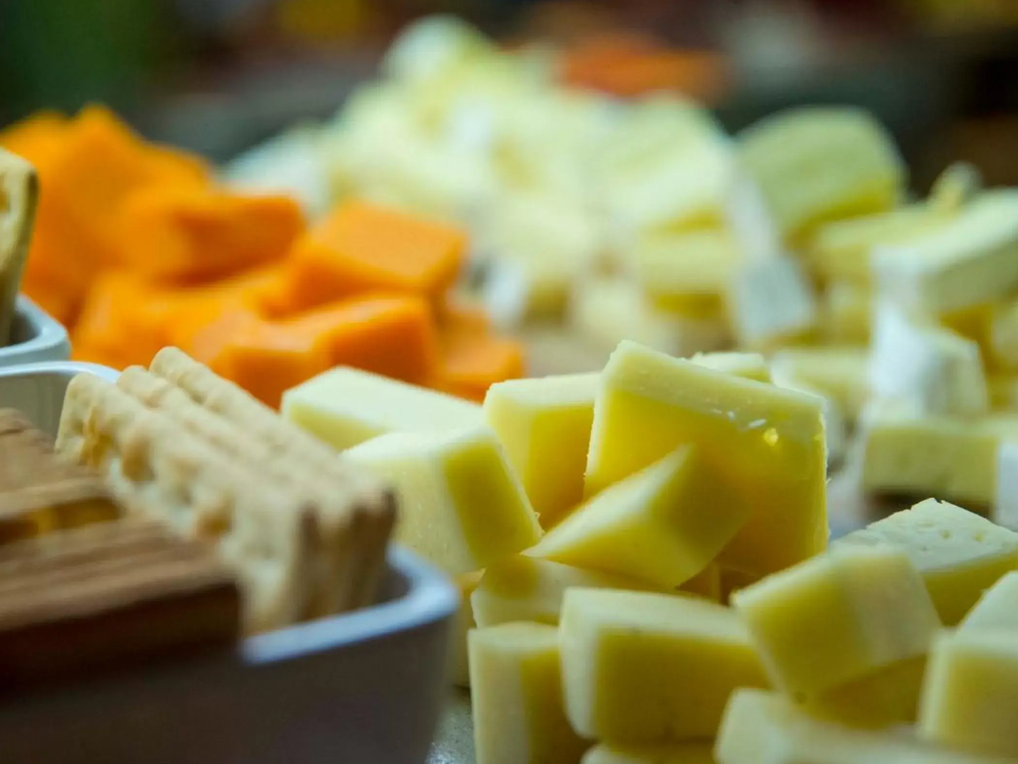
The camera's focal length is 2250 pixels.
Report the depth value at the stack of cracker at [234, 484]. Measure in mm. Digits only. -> 365
